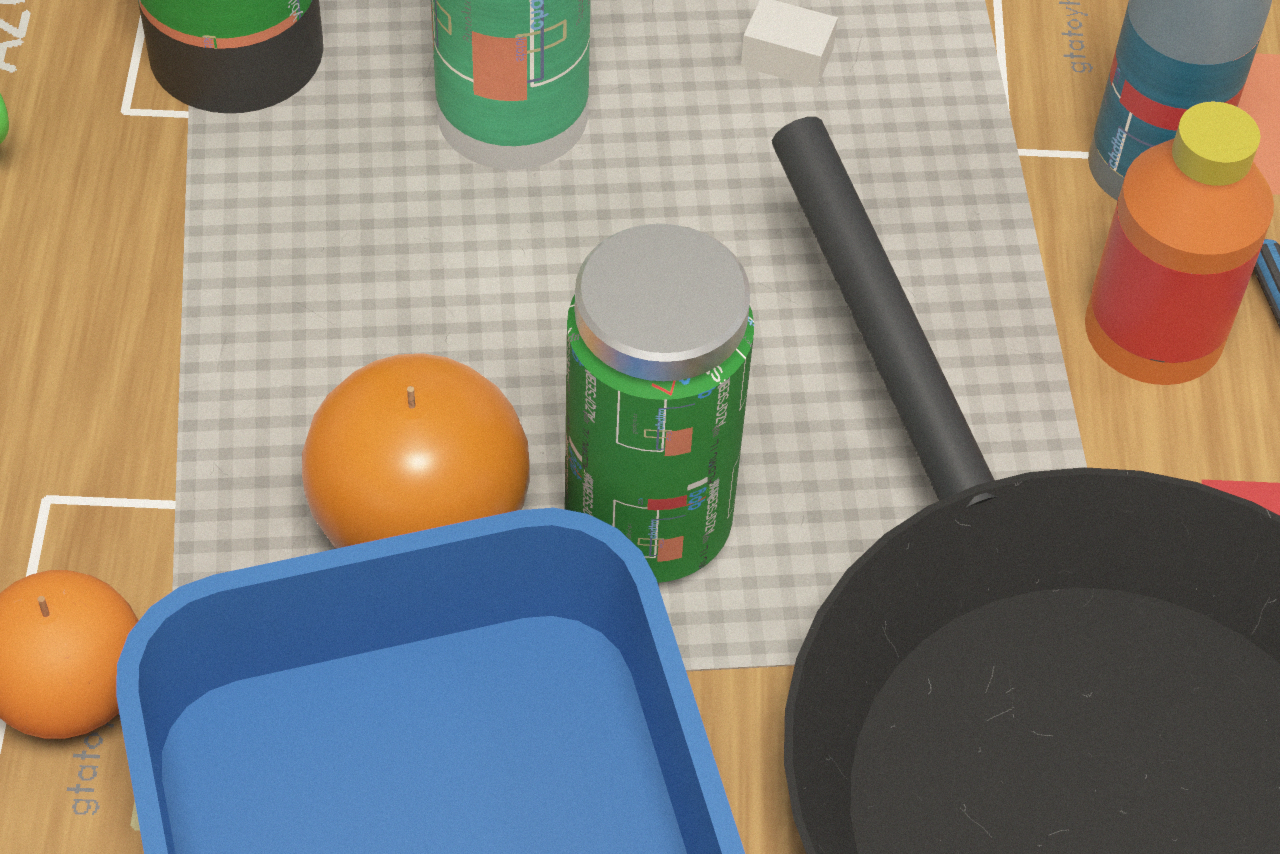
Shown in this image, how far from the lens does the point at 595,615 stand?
0.918m

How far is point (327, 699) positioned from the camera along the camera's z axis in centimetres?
90.6

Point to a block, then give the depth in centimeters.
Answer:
(789,42), 107.8 centimeters

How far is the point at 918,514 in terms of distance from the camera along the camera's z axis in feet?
2.984

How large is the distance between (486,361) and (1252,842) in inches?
13.68

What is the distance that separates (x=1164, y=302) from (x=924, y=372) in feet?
0.339

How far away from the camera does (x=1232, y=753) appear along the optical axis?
2.964 ft

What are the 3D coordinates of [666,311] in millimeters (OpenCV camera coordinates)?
(9, -39, 835)

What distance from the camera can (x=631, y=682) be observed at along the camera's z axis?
2.998 feet

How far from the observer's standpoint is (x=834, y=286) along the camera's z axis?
1.027m

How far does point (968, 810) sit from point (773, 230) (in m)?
0.275

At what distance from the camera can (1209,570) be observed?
0.930 m

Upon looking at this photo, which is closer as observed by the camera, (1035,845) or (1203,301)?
(1035,845)

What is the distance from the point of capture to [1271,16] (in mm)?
1126

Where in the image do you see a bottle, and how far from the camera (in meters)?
(1181, 249), 0.938 meters

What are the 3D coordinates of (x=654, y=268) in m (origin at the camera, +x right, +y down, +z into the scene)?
(0.005, -0.054, 0.846)

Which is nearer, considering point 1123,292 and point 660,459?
point 660,459

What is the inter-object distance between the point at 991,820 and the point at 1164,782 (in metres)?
0.066

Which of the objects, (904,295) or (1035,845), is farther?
(904,295)
